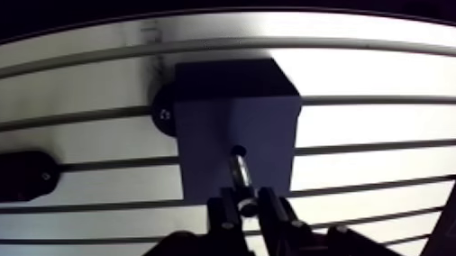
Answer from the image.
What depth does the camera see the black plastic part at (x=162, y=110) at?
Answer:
Around 263 mm
